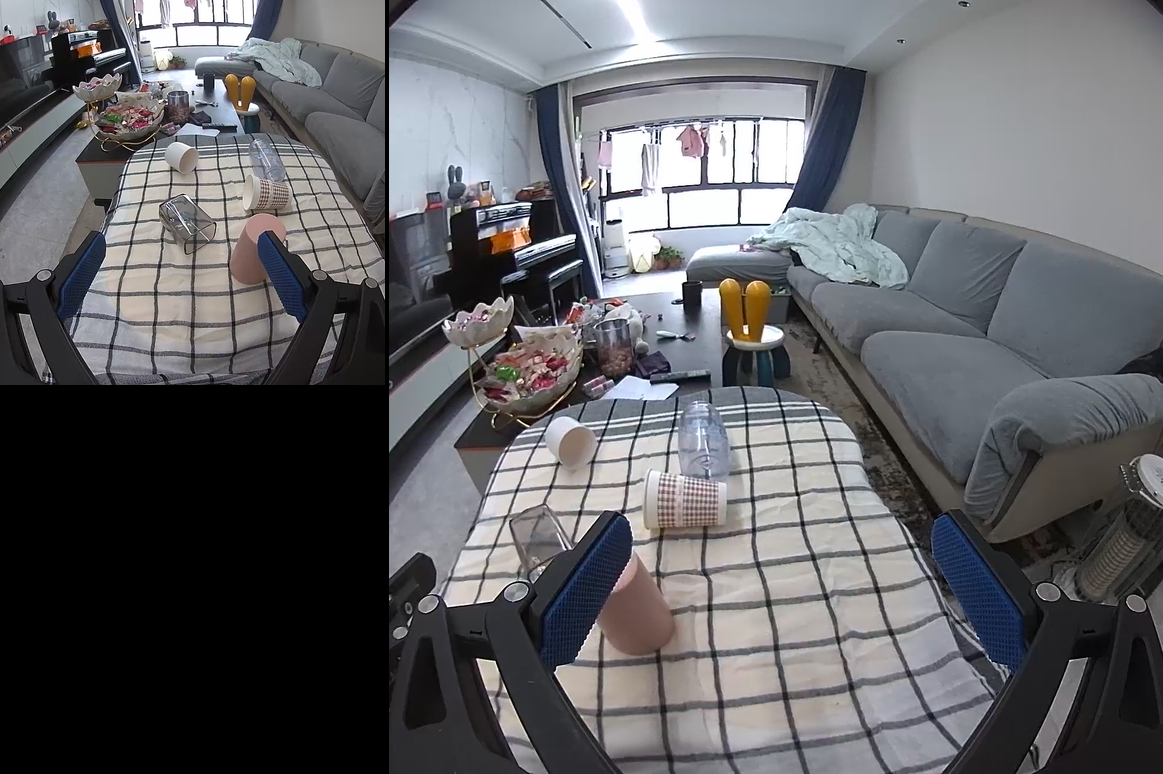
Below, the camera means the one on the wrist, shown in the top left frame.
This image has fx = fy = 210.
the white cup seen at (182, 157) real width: 8.5 cm
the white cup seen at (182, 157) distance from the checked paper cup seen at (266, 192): 20.4 cm
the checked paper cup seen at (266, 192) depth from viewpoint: 37.1 cm
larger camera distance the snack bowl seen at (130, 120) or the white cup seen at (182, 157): the snack bowl
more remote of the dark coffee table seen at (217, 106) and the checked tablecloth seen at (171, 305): the dark coffee table
